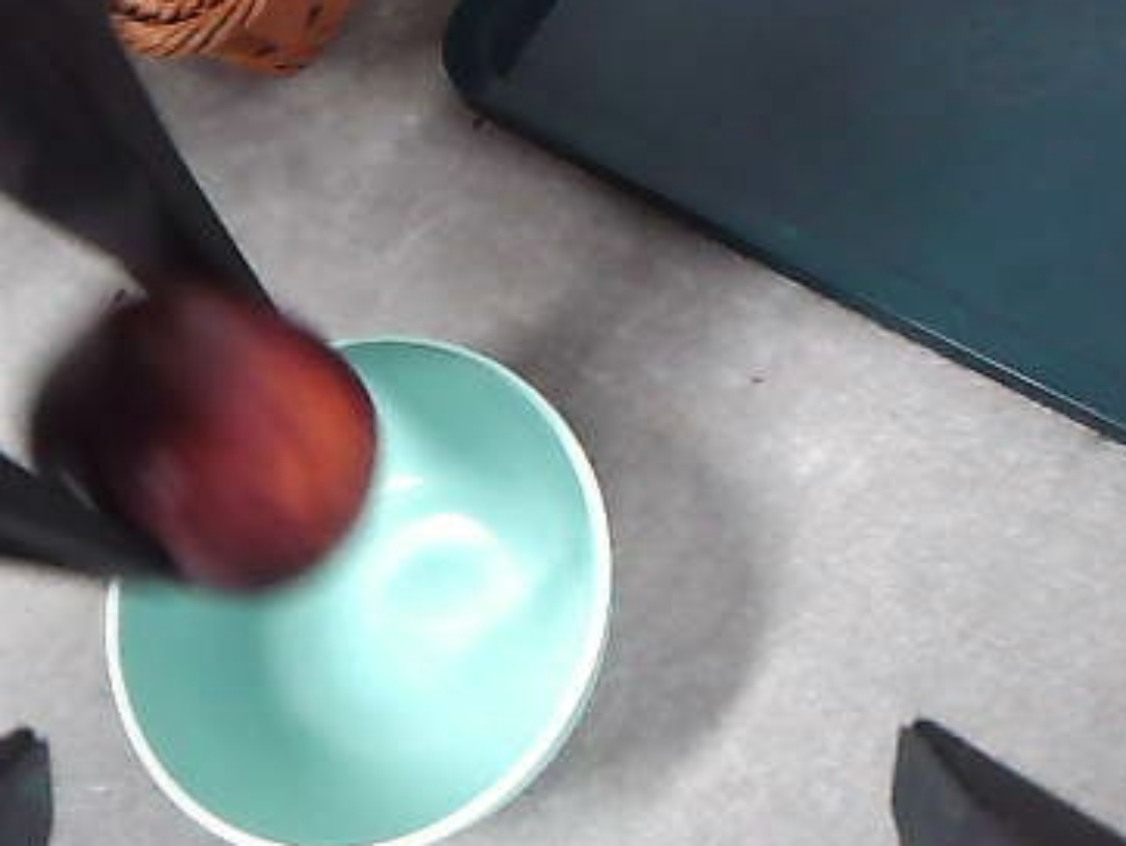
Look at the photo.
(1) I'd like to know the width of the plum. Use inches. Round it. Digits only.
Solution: 2
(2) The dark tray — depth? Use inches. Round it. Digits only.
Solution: 14
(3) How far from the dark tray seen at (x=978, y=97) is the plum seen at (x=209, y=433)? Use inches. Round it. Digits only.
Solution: 9
